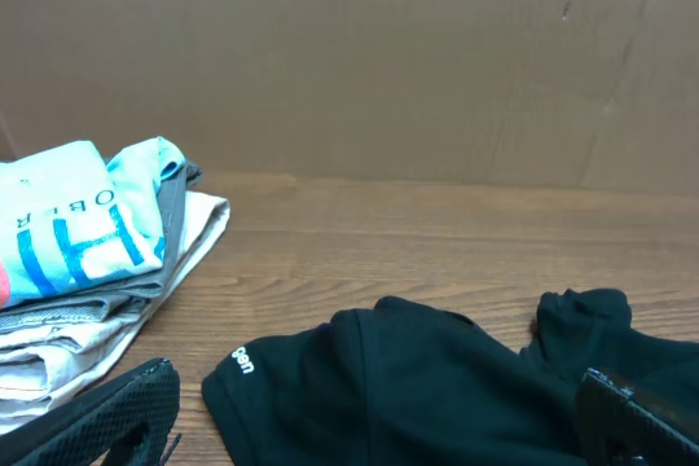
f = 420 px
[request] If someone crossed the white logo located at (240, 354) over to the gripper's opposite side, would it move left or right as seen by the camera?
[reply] right
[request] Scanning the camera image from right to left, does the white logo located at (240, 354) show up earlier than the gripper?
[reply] no
